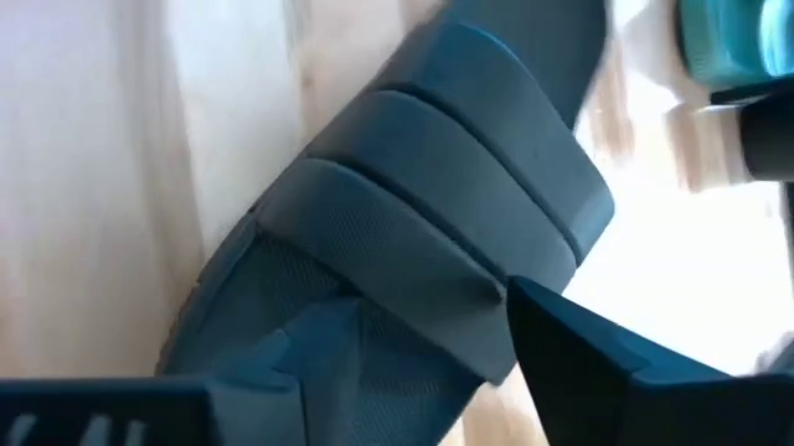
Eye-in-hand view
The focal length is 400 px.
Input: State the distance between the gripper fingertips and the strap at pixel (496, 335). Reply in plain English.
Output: The strap at pixel (496, 335) lies roughly 1.7 cm from the fingertips.
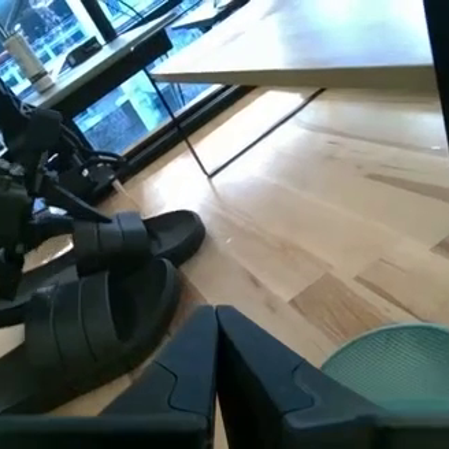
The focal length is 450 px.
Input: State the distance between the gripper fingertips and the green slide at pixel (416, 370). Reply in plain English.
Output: The green slide at pixel (416, 370) lies roughly 15.3 cm from the fingertips.
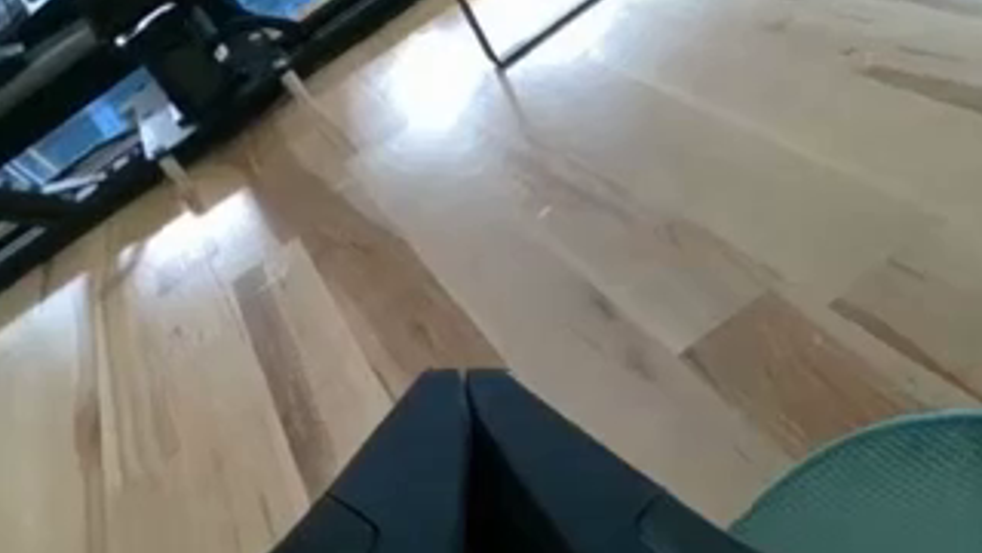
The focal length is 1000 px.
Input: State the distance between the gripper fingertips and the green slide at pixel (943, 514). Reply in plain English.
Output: The green slide at pixel (943, 514) lies roughly 12.9 cm from the fingertips.
